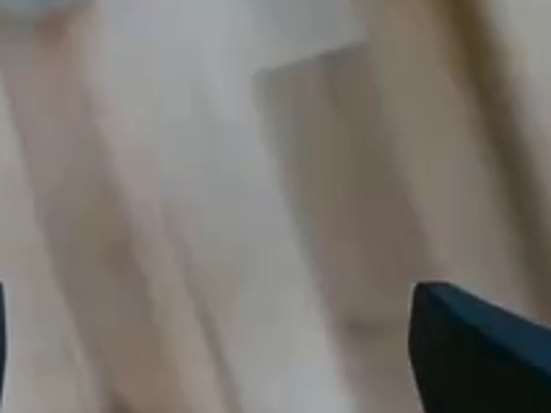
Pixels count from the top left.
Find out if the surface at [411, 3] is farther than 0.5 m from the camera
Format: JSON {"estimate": false}
